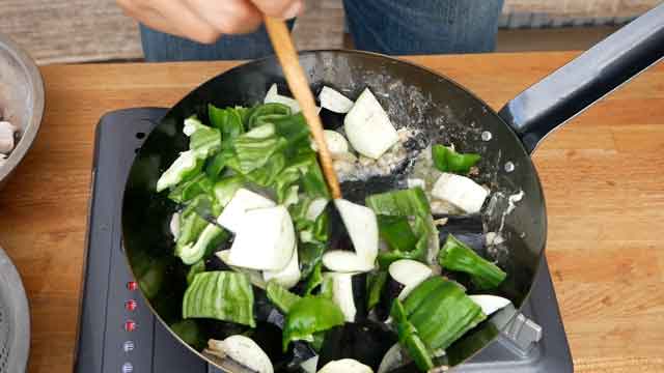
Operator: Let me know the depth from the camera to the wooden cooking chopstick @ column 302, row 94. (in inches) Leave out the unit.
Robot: 29.7
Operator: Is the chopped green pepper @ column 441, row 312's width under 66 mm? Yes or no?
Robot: Yes
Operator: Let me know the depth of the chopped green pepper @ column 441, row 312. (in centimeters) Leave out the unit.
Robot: 73.2
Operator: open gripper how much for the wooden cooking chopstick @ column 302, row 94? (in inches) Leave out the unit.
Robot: 0.4
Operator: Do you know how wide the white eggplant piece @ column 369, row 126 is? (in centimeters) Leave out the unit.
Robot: 3.4
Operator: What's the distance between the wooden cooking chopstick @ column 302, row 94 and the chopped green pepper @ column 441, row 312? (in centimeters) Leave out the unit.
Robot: 17.1
